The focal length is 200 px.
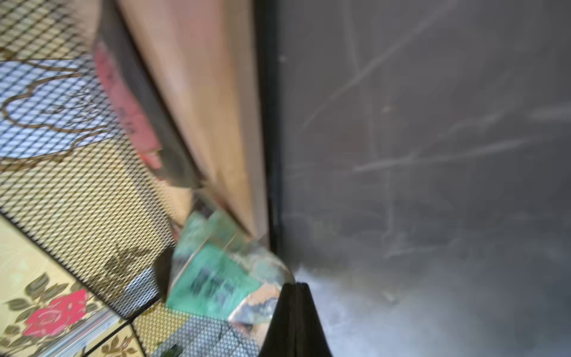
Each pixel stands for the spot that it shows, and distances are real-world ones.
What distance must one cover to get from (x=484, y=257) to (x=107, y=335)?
0.829 m

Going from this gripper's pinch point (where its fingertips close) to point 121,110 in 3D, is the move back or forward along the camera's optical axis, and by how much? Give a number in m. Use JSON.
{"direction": "forward", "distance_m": 0.022}

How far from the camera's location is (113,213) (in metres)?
0.443

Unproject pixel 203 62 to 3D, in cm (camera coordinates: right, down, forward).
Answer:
(-2.7, -3.4, 6.2)

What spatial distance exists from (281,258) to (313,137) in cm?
7.8

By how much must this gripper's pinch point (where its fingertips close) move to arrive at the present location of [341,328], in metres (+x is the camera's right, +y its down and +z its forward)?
(0.027, 0.025, 0.014)

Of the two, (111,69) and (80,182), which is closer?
(111,69)

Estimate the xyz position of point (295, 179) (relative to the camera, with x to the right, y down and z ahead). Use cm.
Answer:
(0.2, 0.0, 8.0)

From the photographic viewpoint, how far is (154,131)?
0.337 ft

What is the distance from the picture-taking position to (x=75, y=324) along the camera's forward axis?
1.723ft

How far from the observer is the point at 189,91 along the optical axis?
0.243 feet

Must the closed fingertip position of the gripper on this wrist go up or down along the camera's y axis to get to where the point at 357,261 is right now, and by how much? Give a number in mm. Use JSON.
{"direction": "up", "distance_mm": 21}

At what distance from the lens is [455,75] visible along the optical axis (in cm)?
3.7

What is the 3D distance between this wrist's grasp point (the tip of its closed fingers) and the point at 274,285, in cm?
1.4

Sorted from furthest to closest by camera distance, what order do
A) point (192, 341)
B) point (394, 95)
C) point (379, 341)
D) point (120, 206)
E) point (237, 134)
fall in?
1. point (120, 206)
2. point (192, 341)
3. point (379, 341)
4. point (237, 134)
5. point (394, 95)

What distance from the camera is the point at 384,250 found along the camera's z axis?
0.219 ft

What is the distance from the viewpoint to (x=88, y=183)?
376 millimetres

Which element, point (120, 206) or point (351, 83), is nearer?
point (351, 83)

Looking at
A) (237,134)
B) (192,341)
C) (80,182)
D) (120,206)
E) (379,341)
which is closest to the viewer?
(237,134)

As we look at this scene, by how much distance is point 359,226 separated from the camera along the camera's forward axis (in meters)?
0.069

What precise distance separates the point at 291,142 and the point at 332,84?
0.079 ft

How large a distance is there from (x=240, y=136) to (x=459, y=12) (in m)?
0.059

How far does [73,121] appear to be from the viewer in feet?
1.027

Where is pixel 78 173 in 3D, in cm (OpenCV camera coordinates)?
(-37.6, -1.0, 35.6)

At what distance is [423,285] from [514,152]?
0.044 metres

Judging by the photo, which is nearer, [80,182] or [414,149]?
[414,149]

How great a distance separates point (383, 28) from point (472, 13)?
14 mm
